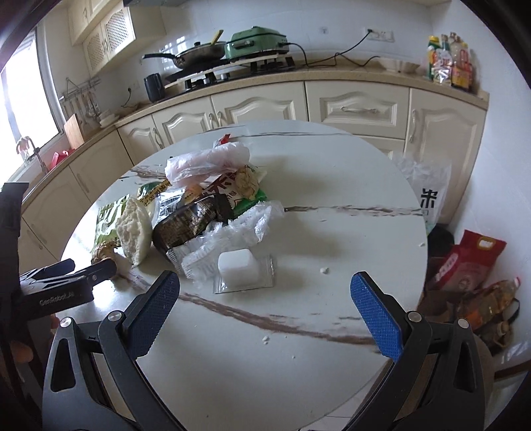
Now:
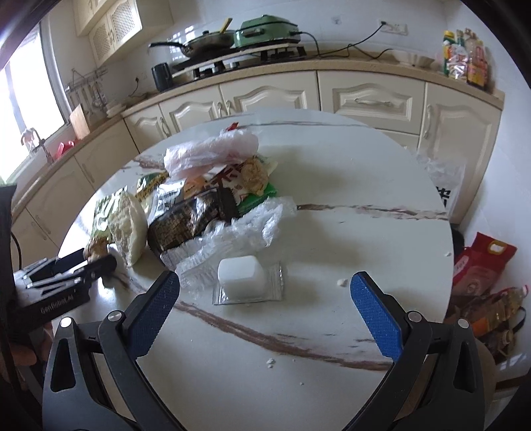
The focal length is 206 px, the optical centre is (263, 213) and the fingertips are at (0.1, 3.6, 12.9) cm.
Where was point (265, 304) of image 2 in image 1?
[259, 290]
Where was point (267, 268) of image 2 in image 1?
[260, 260]
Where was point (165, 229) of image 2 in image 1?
[169, 230]
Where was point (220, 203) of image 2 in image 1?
[217, 206]
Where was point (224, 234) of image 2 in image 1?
[222, 232]
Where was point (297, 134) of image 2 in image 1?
[285, 144]
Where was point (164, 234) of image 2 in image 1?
[168, 234]
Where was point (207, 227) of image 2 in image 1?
[207, 227]
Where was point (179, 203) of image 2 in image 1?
[180, 208]
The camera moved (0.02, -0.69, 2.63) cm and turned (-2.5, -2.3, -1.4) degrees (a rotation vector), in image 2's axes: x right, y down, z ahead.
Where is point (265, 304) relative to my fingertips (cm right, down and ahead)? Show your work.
In image 1: (259, 290)
Lens distortion: small
Corrected for the turn = (259, 290) rotated by (2.5, 2.3, 1.4) degrees = (266, 280)
Disparity in y = 280 - 304 = -24 px
Pixels from centre = 280 - 213 = 67 px
Depth = (focal length × move down - pixels from centre × move ahead) / disparity = (206 × (-0.69) - 67 × 2.63) / (-24) = (-142.14 - 176.21) / (-24) = -318.35 / (-24) = 13.3 cm
Right of the camera ≈ 0.1 cm
Down from the camera ≈ 6.3 cm
From the fingertips = (right, down, depth) - fingertips = (0.1, 6.3, 13.3) - (0.1, 3.6, 12.9) = (0.0, 2.7, 0.4) cm
If I closed now, would that point be between the fingertips? no
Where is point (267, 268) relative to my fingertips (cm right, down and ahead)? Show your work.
In image 1: (260, 260)
Lens distortion: small
Corrected for the turn = (260, 260) rotated by (2.5, 2.3, 1.4) degrees = (267, 251)
Disparity in y = 251 - 268 = -17 px
Pixels from centre = 251 - 213 = 38 px
Depth = (focal length × move down - pixels from centre × move ahead) / disparity = (206 × (-0.69) - 38 × 2.63) / (-17) = (-142.14 - 99.94) / (-17) = -242.08 / (-17) = 14.2 cm
Right of the camera = (x - centre x) × depth / focal length = (267 - 263) × 14.2 / 206 = 0.3 cm
Down from the camera = (y - centre y) × depth / focal length = (268 - 213) × 14.2 / 206 = 3.8 cm
From the fingertips = (right, down, depth) - fingertips = (0.3, 3.8, 14.2) - (0.1, 3.6, 12.9) = (0.2, 0.2, 1.3) cm
If I closed now, would that point be between the fingertips? maybe
